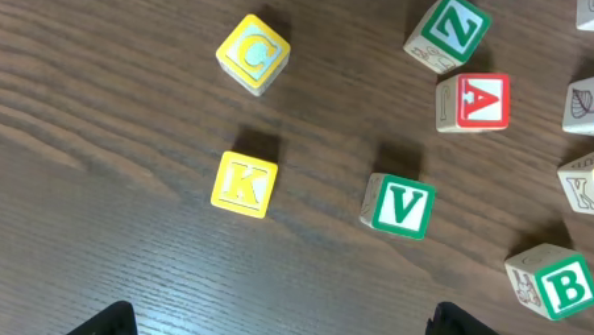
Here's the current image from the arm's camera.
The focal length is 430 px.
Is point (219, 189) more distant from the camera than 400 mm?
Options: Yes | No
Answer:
No
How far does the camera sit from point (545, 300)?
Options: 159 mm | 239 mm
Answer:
239 mm
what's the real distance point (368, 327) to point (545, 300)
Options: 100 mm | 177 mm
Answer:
100 mm
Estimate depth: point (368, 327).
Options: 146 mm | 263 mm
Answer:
263 mm
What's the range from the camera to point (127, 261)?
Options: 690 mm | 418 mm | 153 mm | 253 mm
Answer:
253 mm
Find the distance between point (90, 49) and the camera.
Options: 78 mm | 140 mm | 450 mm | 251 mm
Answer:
251 mm
